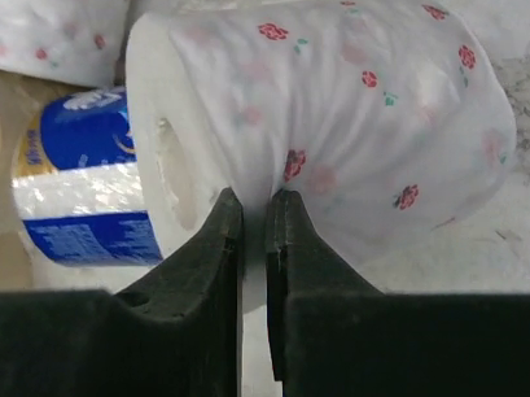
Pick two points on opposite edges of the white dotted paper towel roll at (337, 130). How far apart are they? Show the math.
Real size ≈ 14.5 cm
Edges: (136, 149), (512, 114)
Size in pixels = √((512 − 136)² + (149 − 114)²) = 378 px
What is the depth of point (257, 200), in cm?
13.8
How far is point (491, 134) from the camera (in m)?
0.18
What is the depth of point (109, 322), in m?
0.03
